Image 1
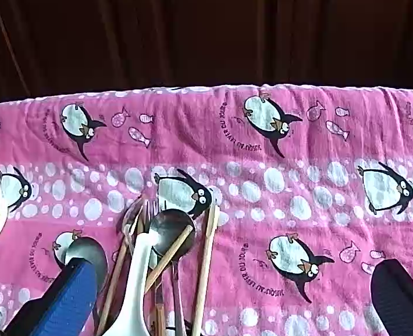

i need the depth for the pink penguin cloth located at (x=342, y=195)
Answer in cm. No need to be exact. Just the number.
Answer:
31
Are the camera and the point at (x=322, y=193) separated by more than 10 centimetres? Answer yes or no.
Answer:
Yes.
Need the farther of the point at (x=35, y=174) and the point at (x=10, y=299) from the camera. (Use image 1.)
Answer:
point at (x=35, y=174)
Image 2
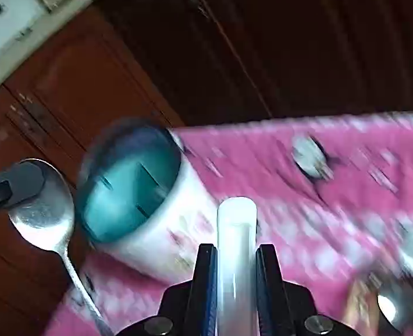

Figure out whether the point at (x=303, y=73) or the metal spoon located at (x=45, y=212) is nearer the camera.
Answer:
metal spoon located at (x=45, y=212)
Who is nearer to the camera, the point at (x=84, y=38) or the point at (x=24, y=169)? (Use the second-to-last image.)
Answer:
point at (x=24, y=169)
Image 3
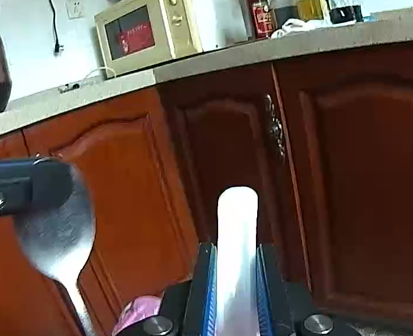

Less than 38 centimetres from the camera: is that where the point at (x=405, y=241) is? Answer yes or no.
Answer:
No.
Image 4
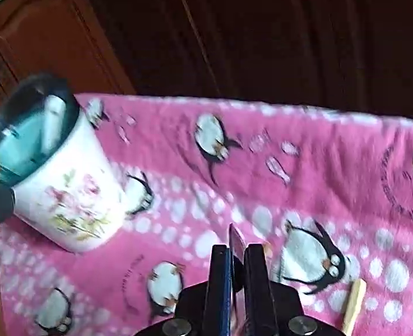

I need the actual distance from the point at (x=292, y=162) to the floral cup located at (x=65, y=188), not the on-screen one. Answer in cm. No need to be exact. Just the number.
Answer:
19
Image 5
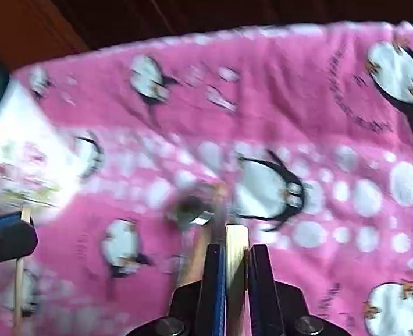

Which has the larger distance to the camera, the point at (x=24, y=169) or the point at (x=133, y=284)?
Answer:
point at (x=24, y=169)
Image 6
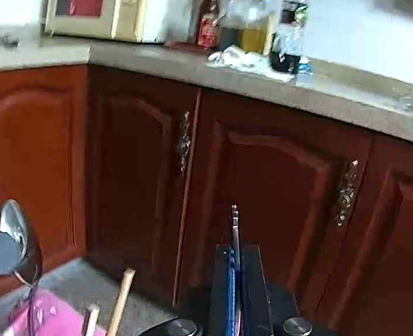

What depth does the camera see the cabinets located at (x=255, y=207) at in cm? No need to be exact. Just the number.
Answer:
84
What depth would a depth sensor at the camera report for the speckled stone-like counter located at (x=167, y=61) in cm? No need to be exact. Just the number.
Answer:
85
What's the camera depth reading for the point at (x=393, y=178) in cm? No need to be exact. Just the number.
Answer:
65
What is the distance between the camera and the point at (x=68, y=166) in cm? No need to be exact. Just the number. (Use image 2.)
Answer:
105
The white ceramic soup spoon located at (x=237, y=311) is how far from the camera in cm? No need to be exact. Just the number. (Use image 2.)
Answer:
11
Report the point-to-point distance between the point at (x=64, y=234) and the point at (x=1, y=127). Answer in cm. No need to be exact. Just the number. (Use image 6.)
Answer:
46
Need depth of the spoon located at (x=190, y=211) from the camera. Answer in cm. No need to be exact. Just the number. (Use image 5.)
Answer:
25
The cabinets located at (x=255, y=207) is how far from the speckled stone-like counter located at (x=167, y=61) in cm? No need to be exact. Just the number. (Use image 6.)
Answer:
41
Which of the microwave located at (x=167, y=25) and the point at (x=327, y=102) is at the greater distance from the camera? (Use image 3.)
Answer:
microwave located at (x=167, y=25)
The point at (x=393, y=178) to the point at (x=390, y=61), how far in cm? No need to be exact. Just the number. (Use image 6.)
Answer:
62
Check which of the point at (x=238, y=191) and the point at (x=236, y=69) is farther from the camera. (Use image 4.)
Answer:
point at (x=236, y=69)
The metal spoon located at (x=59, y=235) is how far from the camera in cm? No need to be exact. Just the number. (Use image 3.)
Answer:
14
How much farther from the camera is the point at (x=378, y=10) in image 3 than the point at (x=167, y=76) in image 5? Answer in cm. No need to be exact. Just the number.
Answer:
75
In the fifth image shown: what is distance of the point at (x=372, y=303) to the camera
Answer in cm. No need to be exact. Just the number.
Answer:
16
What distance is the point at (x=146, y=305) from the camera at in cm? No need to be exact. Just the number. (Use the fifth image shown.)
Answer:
22
